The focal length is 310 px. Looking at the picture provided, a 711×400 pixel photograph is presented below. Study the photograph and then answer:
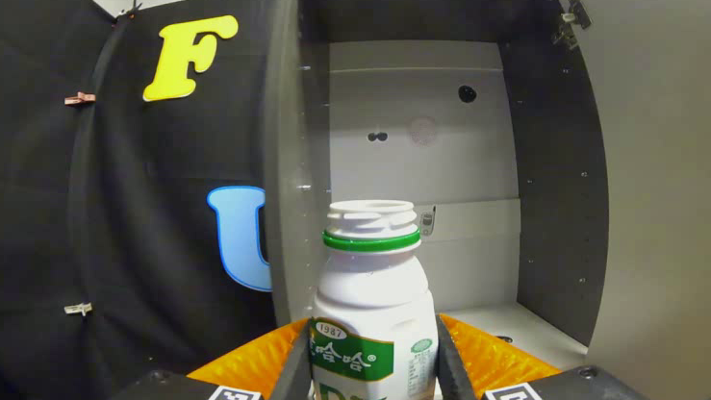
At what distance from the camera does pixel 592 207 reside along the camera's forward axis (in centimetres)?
29.8

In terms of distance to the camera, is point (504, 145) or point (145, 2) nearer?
point (504, 145)

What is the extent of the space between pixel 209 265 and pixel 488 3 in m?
0.844

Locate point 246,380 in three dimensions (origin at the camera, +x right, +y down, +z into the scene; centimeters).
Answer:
(-3.9, 7.5, 8.8)

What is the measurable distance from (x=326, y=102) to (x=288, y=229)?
334mm

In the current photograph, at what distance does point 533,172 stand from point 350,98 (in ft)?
1.196

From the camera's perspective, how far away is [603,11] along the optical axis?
0.600ft

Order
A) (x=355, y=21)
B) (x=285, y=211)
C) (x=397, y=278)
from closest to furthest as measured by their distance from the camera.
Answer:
(x=397, y=278), (x=285, y=211), (x=355, y=21)

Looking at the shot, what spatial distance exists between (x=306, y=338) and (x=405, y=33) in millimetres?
575

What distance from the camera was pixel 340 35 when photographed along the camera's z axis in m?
0.500

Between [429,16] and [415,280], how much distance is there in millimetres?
485

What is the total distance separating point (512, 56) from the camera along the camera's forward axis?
463mm

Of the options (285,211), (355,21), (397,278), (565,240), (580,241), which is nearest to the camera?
(397,278)

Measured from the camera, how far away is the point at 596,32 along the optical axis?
212 millimetres

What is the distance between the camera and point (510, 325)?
1.399ft

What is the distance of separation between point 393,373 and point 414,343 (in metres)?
0.017

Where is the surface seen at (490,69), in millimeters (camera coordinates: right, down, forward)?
(275, -298, 531)

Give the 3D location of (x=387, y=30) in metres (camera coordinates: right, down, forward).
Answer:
(0.055, -0.349, 0.479)

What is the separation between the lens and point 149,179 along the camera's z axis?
0.687 m

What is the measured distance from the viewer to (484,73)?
1.748 ft

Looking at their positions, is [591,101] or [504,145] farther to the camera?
[504,145]

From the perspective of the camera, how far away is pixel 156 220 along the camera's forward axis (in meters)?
0.687

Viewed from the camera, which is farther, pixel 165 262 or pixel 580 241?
pixel 165 262
